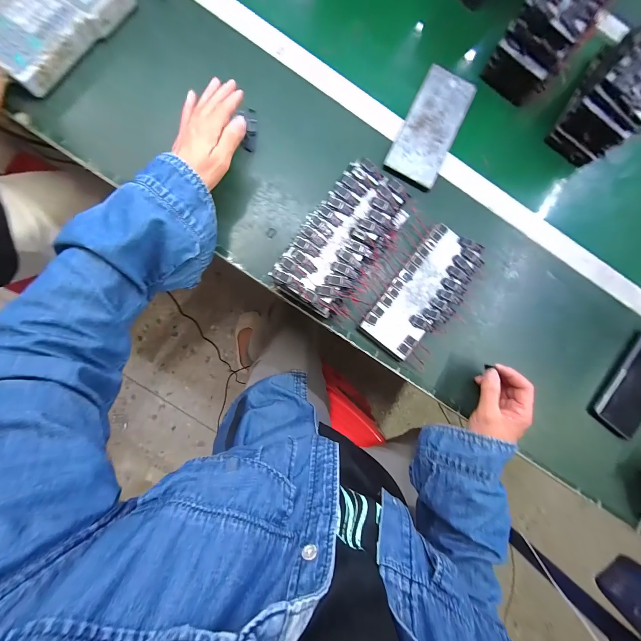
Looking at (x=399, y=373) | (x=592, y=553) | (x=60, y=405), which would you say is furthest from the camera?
(x=592, y=553)

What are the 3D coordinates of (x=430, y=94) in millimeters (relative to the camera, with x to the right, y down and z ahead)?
(175, -360, 444)

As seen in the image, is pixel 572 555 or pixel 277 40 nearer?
pixel 277 40

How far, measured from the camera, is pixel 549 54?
15.20 inches

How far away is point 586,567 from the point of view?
1.009 m

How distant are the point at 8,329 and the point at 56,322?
0.104 ft

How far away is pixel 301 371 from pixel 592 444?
499 mm

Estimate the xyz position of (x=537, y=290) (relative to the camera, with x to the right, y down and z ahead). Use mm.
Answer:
(385, -53, 495)

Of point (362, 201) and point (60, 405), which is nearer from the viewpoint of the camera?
point (60, 405)

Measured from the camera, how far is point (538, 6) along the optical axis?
363 millimetres

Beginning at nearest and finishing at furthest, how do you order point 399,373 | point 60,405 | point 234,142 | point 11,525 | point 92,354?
point 11,525 < point 60,405 < point 92,354 < point 234,142 < point 399,373

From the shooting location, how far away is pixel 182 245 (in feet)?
1.040

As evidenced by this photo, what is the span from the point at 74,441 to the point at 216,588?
0.145m

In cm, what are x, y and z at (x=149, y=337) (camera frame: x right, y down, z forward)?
(-63.3, 6.3, 103.2)

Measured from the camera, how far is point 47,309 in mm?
253

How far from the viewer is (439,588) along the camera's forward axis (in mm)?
226

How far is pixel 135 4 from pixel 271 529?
68.1cm

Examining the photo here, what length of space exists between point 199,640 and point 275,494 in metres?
0.110

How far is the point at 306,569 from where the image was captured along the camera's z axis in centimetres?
18.7

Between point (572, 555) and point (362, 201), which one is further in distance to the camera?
point (572, 555)

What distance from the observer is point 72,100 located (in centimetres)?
38.9

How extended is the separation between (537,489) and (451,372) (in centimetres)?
116.2

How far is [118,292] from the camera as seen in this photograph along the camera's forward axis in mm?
304
